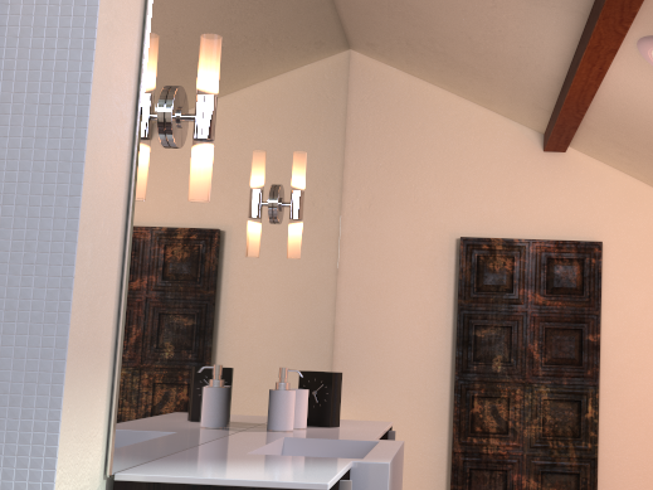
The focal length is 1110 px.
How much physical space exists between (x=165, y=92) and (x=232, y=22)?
62 cm

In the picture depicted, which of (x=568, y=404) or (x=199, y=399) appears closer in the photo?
(x=199, y=399)

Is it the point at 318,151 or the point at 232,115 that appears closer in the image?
the point at 232,115

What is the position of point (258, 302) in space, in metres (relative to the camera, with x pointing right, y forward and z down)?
(-0.19, 3.19, 0.16)

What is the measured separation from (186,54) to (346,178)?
117 inches

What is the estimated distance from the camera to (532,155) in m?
5.14

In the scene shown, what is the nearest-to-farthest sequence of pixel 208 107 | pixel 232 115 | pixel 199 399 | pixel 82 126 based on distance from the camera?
pixel 82 126 → pixel 208 107 → pixel 199 399 → pixel 232 115

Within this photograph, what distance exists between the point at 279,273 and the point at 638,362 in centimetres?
215

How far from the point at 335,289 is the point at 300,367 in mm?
1052

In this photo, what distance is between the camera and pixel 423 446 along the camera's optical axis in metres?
5.04

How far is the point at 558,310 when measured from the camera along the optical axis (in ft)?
16.3

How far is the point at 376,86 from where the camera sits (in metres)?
5.27

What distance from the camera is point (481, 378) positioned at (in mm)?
4978

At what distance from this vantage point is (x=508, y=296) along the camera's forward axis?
501 centimetres

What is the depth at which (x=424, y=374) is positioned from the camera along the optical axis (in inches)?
200

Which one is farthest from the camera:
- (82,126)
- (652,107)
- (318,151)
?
(318,151)

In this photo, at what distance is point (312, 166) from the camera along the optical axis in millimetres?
4177

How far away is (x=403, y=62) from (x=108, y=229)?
3394 millimetres

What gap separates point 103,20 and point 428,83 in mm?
3560

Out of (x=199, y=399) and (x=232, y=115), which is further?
(x=232, y=115)

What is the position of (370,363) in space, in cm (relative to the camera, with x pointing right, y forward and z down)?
(20, 511, 54)

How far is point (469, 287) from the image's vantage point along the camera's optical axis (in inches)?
198

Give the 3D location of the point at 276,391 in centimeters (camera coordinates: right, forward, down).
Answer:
(-14, 308, 40)
